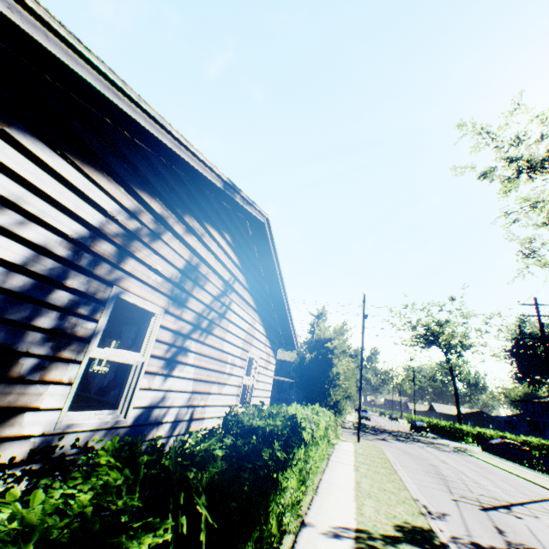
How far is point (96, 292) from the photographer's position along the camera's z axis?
3174 mm

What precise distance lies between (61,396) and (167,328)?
1.68 metres

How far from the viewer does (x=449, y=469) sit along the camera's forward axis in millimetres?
16719

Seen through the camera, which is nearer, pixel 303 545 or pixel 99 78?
pixel 99 78

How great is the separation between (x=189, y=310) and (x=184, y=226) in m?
1.49

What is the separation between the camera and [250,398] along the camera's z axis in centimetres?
820

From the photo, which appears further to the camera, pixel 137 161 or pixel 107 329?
pixel 107 329

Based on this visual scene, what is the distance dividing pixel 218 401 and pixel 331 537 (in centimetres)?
366

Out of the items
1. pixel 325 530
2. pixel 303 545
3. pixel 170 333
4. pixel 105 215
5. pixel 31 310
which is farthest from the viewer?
pixel 325 530

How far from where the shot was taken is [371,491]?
9.38m

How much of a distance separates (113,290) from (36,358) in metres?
1.02

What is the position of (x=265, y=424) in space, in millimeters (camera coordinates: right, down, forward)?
(-158, 2620, 4805)

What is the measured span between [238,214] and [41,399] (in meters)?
5.02

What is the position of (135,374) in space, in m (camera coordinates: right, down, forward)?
(-1.96, 1.40, 3.86)

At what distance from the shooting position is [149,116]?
3.08 meters

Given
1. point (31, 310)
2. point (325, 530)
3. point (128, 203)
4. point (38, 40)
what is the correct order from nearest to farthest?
point (38, 40) → point (31, 310) → point (128, 203) → point (325, 530)

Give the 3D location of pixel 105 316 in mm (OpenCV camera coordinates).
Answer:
(-2027, 511, 3301)

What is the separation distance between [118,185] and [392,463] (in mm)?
18080

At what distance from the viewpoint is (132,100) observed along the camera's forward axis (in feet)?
9.31

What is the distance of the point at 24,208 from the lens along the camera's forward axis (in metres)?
2.46

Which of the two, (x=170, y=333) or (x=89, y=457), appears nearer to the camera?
(x=89, y=457)

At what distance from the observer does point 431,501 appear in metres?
9.83

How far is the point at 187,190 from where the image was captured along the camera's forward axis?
4.72m
